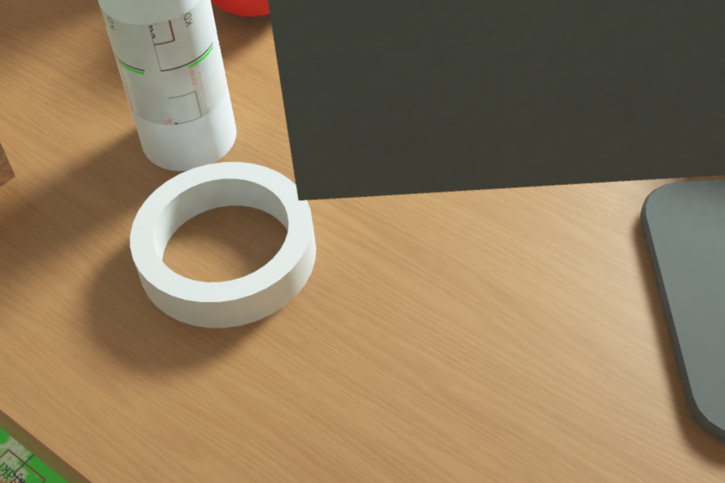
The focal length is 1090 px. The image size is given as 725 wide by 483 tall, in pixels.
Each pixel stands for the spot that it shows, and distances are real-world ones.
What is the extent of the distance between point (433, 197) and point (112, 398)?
8.58 inches

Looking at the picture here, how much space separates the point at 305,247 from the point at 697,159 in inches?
8.46

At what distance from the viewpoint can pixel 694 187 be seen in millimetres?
628

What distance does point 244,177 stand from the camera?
2.079 ft

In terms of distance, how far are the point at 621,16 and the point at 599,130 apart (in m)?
0.06

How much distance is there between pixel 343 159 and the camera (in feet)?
1.58

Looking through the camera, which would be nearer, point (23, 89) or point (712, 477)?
point (712, 477)

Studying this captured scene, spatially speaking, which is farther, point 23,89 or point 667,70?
point 23,89

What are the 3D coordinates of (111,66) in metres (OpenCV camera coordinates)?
(-0.170, -0.119, 0.739)

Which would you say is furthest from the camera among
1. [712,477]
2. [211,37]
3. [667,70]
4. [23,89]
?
[23,89]

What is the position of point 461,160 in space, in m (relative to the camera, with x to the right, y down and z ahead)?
(0.044, -0.036, 0.486)

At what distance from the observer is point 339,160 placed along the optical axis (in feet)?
1.58

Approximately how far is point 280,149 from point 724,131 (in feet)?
0.96

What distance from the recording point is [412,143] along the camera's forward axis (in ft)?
1.56

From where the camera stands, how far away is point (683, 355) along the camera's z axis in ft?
1.83

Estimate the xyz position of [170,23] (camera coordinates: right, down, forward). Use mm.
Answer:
(-103, -118, 587)

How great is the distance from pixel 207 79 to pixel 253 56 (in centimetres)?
11.3

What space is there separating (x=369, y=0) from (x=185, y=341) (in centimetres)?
24.9

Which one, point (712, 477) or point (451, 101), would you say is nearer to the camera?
point (451, 101)

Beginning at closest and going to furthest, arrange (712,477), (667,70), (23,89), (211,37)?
(667,70), (712,477), (211,37), (23,89)

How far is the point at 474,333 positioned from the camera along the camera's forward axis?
1.919 feet

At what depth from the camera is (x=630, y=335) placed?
22.78 inches

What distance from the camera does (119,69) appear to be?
0.63m
